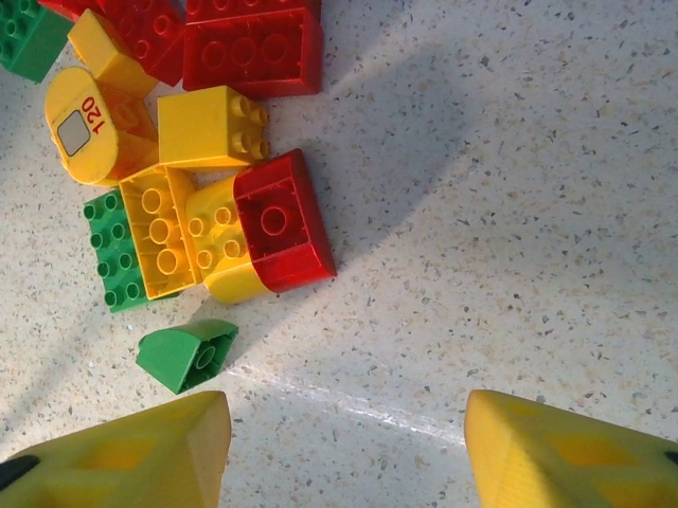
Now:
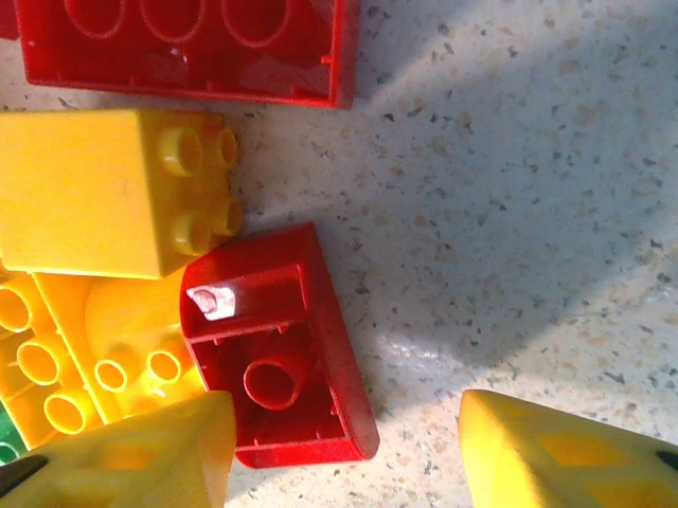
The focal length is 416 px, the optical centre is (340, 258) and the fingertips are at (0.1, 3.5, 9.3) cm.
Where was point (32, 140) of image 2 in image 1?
[181, 104]
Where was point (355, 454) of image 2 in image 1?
[317, 261]
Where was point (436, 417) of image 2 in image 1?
[370, 263]
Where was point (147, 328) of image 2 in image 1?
[217, 203]
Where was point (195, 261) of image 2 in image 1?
[243, 169]
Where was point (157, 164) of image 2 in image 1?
[231, 109]
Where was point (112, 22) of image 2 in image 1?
[219, 62]
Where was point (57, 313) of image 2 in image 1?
[175, 197]
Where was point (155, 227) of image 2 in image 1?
[226, 135]
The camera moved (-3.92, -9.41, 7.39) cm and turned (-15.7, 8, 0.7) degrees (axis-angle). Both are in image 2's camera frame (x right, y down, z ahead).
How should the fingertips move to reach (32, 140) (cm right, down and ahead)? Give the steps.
Match in image 1: (181, 104)
Lens distortion: small
Without the rotation = (181, 104) rotated by (15.7, -8, -0.7) degrees = (73, -61)
Parallax in y = -61 - 140 = -201 px
Pixels from centre = -61 - 258 = -319 px
Depth = (focal length · move down - pixels from centre · move ahead) / parallax = (416 · (-9.41) - (-319) · 7.39) / (-201) = (-3914.56 - (-2357.41)) / (-201) = -1557.15 / (-201) = 7.7 cm
Right of the camera = (x - centre x) · depth / focal length = (32 - 340) · 7.7 / 416 = -5.7 cm
Down from the camera = (y - centre y) · depth / focal length = (140 - 258) · 7.7 / 416 = -2.2 cm
Offset = (right, down, depth) - fingertips = (-5.7, -2.2, 7.7) - (0.1, 3.5, 9.3) = (-5.8, -5.7, -1.6) cm
If I closed now, would that point be between the fingertips? no
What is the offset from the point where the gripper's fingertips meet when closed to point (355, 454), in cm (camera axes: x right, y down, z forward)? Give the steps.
Match in image 1: (317, 261)
Lens distortion: small
Without the rotation = (317, 261) rotated by (15.7, -8, -0.7) degrees = (255, 144)
Parallax in y = 144 - 454 = -310 px
Pixels from centre = 144 - 258 = -114 px
Depth = (focal length · move down - pixels from centre · move ahead) / parallax = (416 · (-9.41) - (-114) · 7.39) / (-310) = (-3914.56 - (-842.46)) / (-310) = -3072.1 / (-310) = 9.9 cm
Right of the camera = (x - centre x) · depth / focal length = (355 - 340) · 9.9 / 416 = 0.4 cm
Down from the camera = (y - centre y) · depth / focal length = (454 - 258) · 9.9 / 416 = 4.7 cm
Offset = (right, down, depth) - fingertips = (0.4, 4.7, 9.9) - (0.1, 3.5, 9.3) = (0.3, 1.2, 0.6) cm
If I closed now, would that point be between the fingertips? maybe
